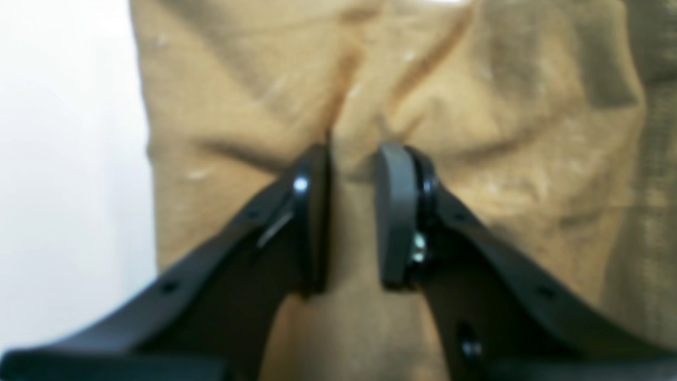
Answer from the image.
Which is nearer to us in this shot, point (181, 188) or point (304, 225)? Point (304, 225).
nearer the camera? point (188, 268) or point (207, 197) Point (188, 268).
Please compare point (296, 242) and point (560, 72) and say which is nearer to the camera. Point (296, 242).
